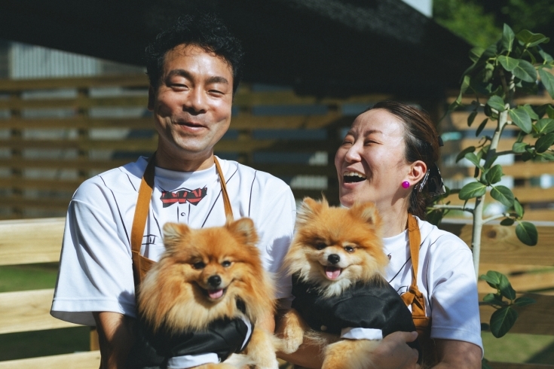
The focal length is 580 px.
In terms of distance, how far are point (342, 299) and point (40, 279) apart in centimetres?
635

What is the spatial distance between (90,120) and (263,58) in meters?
5.21

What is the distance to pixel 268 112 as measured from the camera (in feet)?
34.9

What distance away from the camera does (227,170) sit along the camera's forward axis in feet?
8.20

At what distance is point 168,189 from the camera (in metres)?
2.37

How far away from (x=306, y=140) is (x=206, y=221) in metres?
5.89

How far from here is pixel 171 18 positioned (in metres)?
3.90

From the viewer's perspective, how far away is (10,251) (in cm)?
327

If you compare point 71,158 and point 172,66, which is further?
point 71,158

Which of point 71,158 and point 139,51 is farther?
point 71,158

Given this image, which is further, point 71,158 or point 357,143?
point 71,158

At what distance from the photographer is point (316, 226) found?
239cm

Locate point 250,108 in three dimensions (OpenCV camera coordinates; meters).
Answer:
(-0.38, -1.09, 8.41)

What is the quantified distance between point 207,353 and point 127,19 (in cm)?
259

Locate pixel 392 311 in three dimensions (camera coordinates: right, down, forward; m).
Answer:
(0.44, 0.48, 2.23)

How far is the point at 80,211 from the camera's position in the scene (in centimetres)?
222

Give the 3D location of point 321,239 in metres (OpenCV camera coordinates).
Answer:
(0.18, 0.22, 2.35)

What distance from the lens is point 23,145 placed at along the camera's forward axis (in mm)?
10211

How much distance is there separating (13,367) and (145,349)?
5.80ft

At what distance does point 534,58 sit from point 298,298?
1913mm

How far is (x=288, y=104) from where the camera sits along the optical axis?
8172mm

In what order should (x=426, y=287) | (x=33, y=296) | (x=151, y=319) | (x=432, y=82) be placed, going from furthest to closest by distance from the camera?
(x=432, y=82), (x=33, y=296), (x=426, y=287), (x=151, y=319)

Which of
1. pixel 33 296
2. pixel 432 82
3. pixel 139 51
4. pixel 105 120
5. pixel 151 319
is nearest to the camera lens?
pixel 151 319
